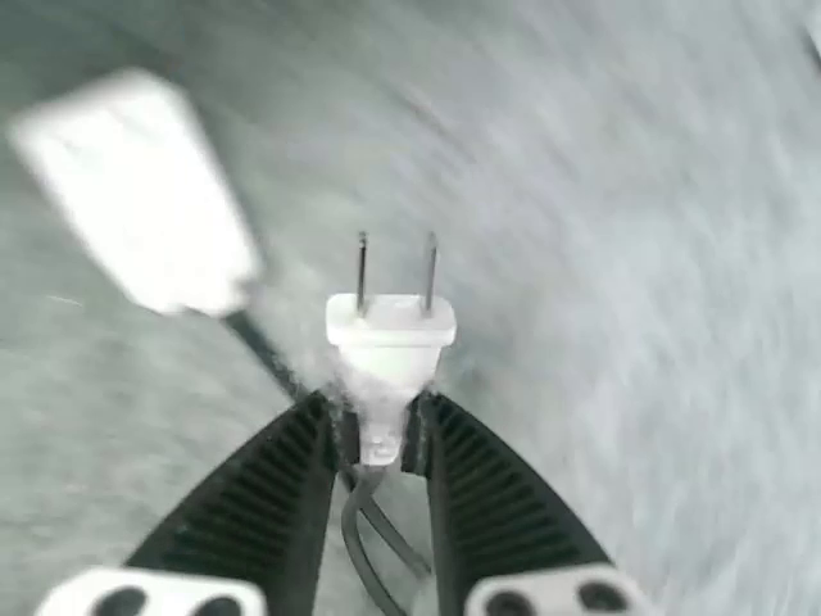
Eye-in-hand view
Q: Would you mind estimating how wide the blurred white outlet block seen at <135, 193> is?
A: ~4.0 cm
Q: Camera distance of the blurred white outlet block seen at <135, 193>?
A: ~14.5 cm
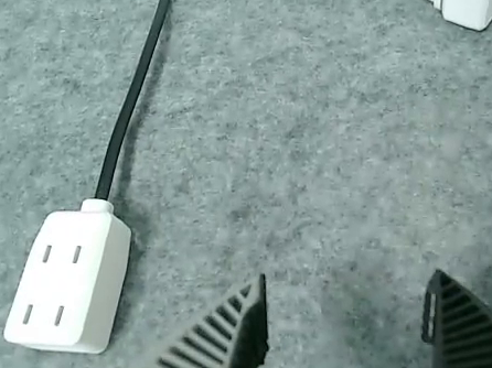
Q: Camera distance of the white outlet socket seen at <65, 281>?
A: ~15.9 cm
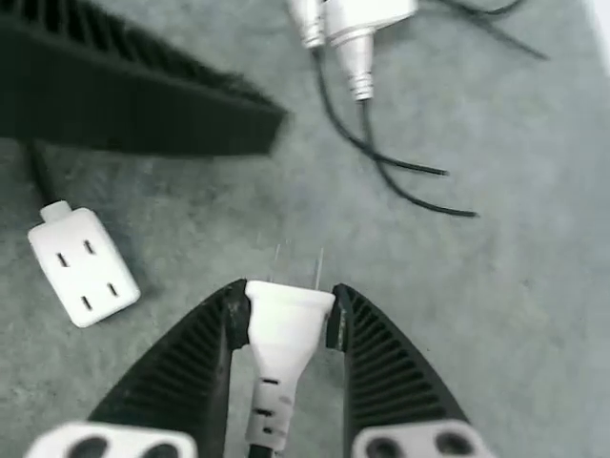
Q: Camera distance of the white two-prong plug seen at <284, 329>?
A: ~11.9 cm
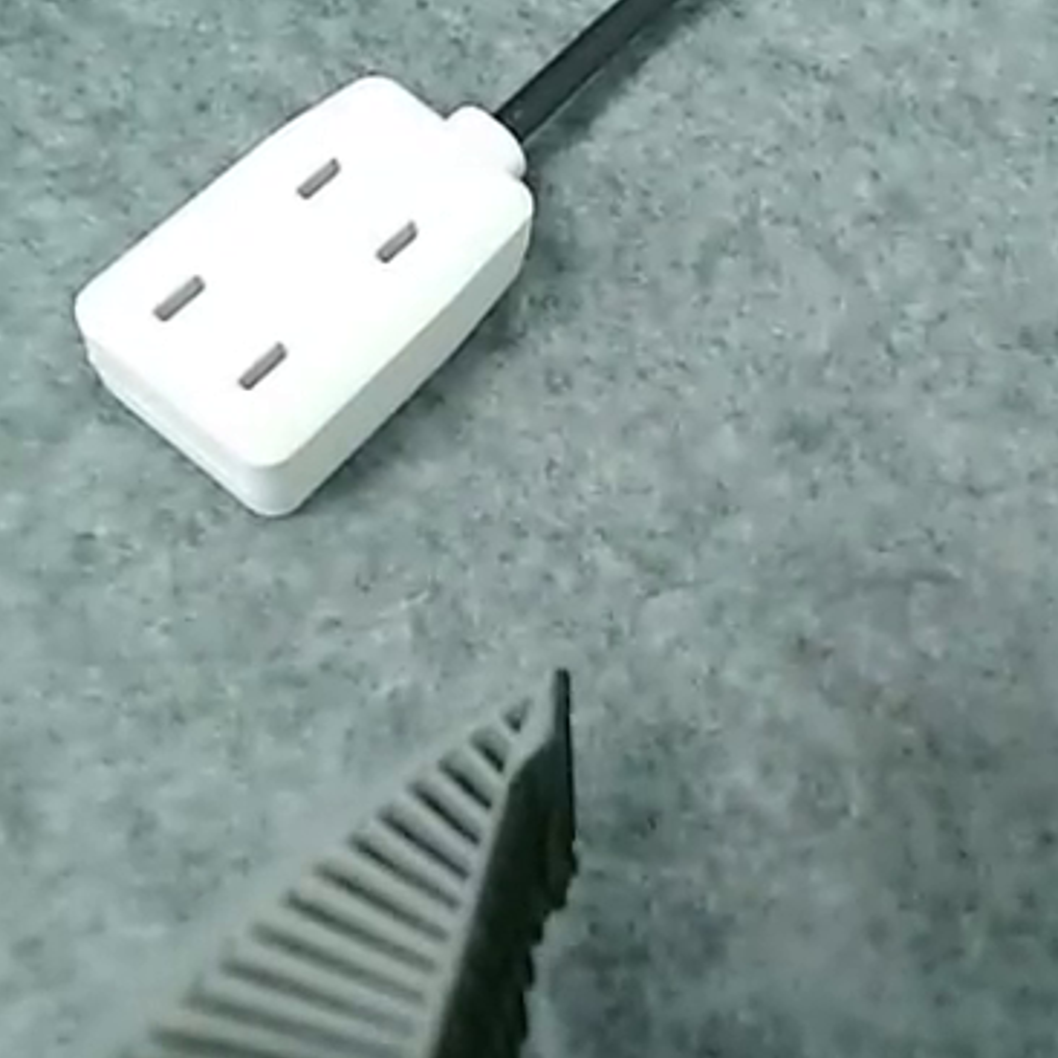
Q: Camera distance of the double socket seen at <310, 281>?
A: ~13.0 cm
